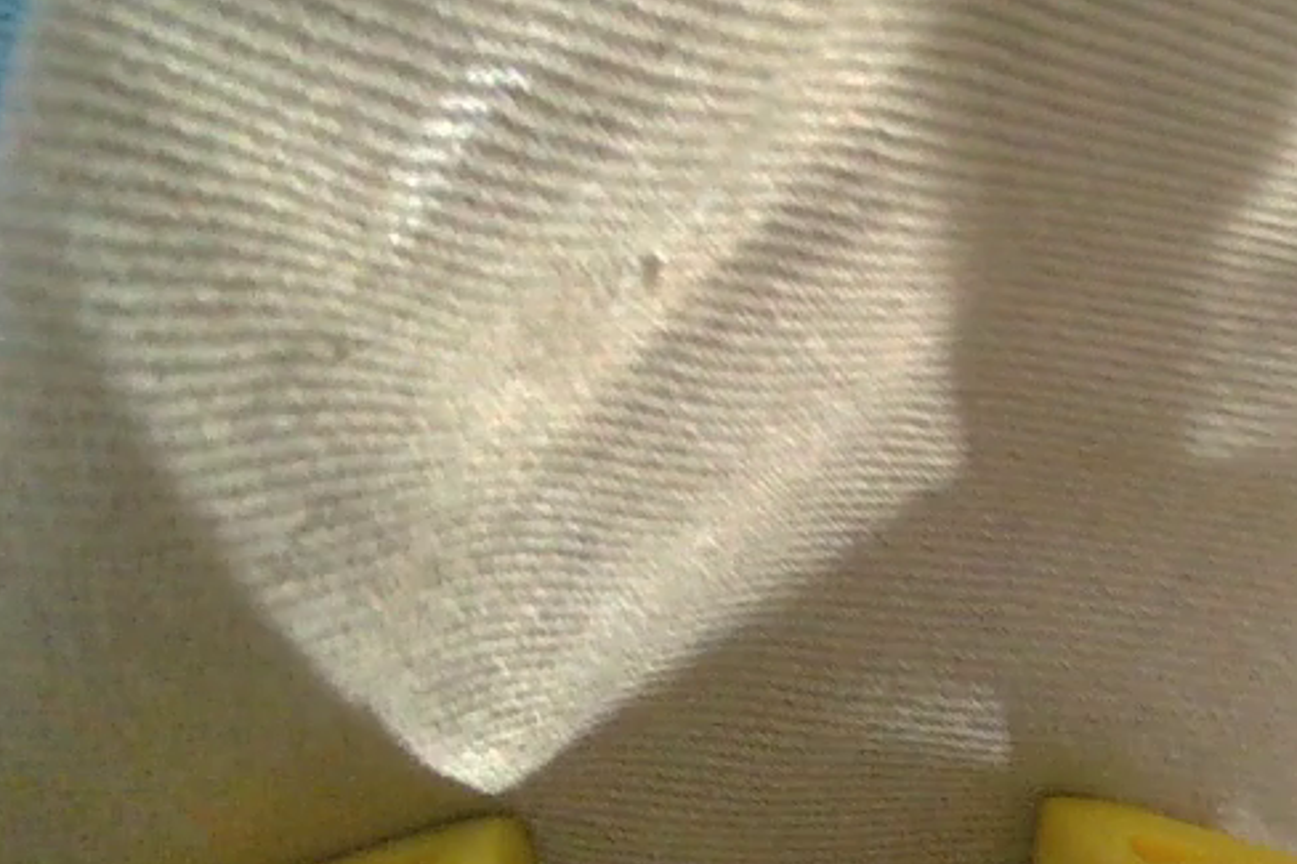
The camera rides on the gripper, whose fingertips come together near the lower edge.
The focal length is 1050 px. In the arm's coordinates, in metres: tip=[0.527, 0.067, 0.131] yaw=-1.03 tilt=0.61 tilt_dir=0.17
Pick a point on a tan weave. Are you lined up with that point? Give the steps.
Tan weave: at (689, 362)
Going straight down, the gripper lands at: (766, 862)
Offset right in the image ≈ -0.011 m
Offset up in the image ≈ 0.039 m
Image right, in the arm's axes = (cos(yaw), sin(yaw)) = (cos(-1.03), sin(-1.03)) = (0.515, -0.857)
Image up, in the arm's axes = (-sin(yaw), cos(yaw)) = (0.857, 0.515)
Move = offset right * image right + offset up * image up = -0.011 * (0.515, -0.857) + 0.039 * (0.857, 0.515) = (0.028, 0.030) m
New position = tip + move = (0.527, 0.067) + (0.028, 0.030) = (0.555, 0.097) m
Distance to move = sqrt(0.028^2 + 0.030^2) = 0.041 m
Lined up (within 0.02 m)? 0.041 >= 0.02, so no
